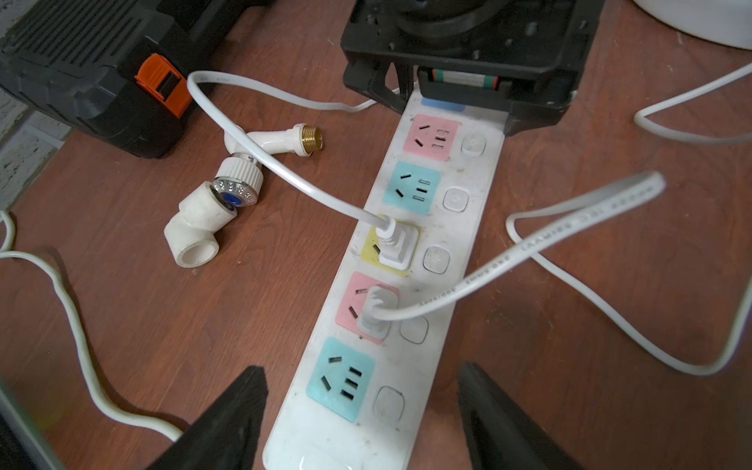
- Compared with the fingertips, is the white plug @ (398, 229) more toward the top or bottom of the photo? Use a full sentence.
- The white plug @ (398, 229) is nearer the top of the photo than the fingertips.
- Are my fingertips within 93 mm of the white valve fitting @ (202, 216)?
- No.
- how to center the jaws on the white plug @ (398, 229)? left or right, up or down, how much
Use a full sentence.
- The lateral and vertical move bringing the gripper in line with the white plug @ (398, 229) is 16 mm to the right and 24 mm up.
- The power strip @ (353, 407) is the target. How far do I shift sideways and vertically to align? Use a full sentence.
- The gripper is lined up with the power strip @ (353, 407) once it moves 8 mm to the left and 59 mm down.
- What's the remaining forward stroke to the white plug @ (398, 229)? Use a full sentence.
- Moving straight along its axis, the tool tip reaches the level of the white plug @ (398, 229) after 70 mm.
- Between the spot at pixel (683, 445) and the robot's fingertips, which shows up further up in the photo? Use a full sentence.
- The robot's fingertips are further up in the photo.
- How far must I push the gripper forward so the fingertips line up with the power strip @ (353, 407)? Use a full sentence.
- In the pointing direction, the distance still to close between the jaws and the power strip @ (353, 407) is 29 mm.
